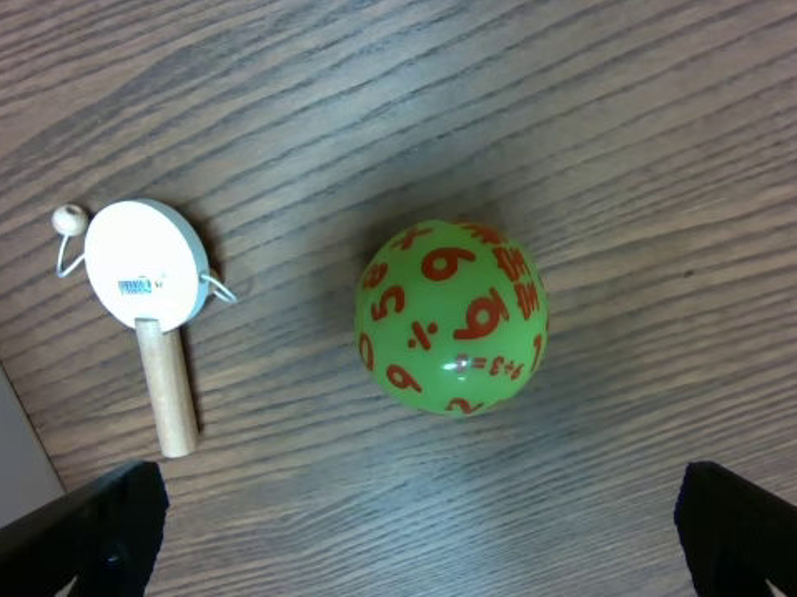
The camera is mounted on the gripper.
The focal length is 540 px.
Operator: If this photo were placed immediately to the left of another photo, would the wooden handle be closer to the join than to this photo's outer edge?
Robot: no
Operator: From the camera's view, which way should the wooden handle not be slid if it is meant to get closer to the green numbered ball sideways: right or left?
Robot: left
